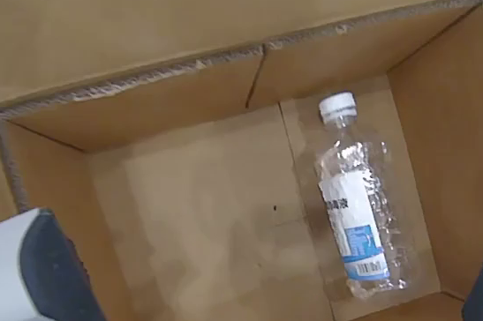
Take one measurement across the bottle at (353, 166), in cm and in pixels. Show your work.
Real size: about 17.2 cm
Edges: (339, 94), (378, 292)
Size in the image = sqrt((378 - 339)^2 + (292 - 94)^2) = 202 px
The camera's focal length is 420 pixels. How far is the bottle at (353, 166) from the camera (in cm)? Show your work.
Distance from the camera = focal length * real size / size in the image = 420 * 17.2 / 202 = 35.8 cm
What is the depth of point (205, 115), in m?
0.357
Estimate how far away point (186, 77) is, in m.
0.243
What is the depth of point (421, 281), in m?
0.421
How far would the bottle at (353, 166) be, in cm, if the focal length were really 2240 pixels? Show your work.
Distance from the camera = focal length * real size / size in the image = 2240 * 17.2 / 202 = 190.7 cm
